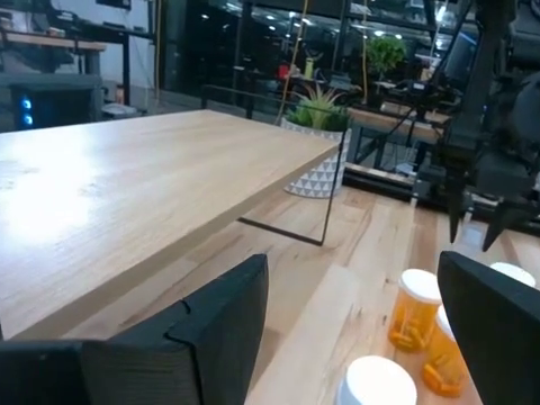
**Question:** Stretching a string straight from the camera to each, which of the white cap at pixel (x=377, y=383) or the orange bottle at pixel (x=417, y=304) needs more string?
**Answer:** the orange bottle

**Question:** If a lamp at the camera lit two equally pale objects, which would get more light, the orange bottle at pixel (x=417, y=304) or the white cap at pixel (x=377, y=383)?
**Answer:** the white cap

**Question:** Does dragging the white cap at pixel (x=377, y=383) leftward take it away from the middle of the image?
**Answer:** no

